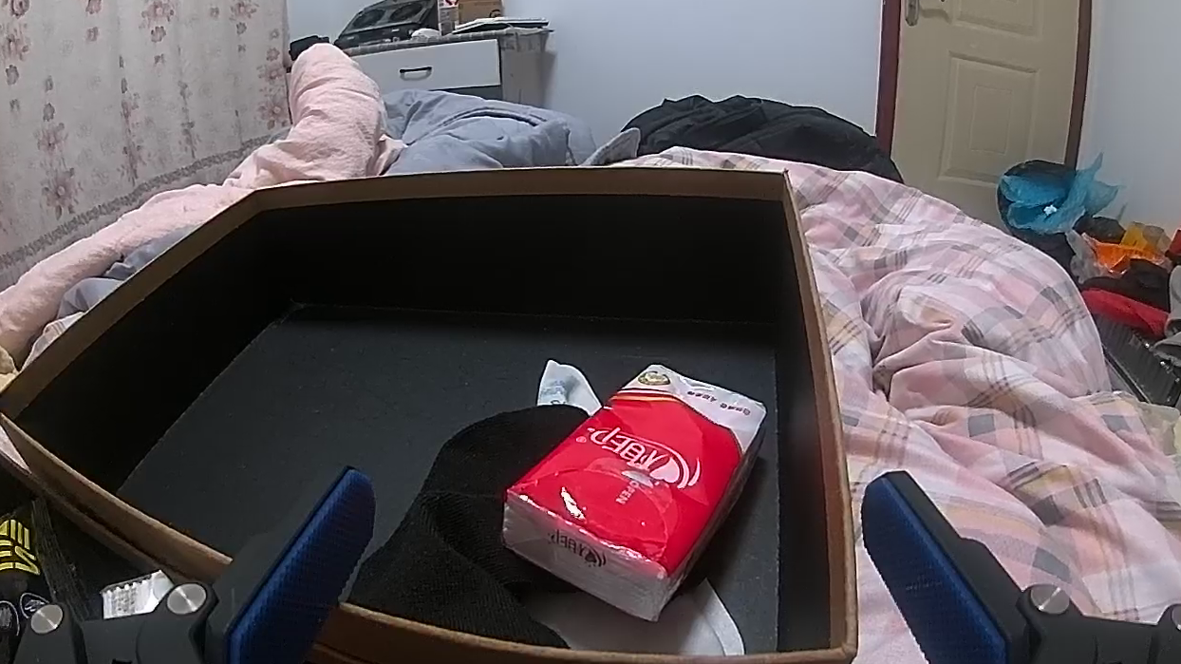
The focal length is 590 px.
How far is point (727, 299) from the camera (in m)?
0.311
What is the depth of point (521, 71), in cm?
190.7
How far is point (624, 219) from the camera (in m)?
0.299
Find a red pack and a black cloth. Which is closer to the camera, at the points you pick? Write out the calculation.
Red pack: pixel (619, 509), depth ≈ 16.6 cm
Black cloth: pixel (740, 123), depth ≈ 103.3 cm
Compare the depths: 16.6 < 103.3
Closer to the camera: red pack
